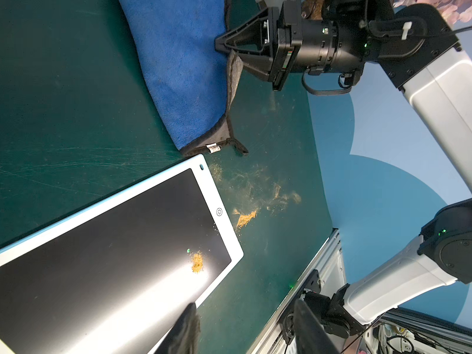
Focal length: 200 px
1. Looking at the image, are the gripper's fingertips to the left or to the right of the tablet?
right
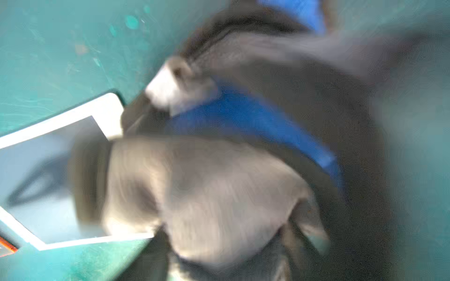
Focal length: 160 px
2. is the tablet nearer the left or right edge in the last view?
left
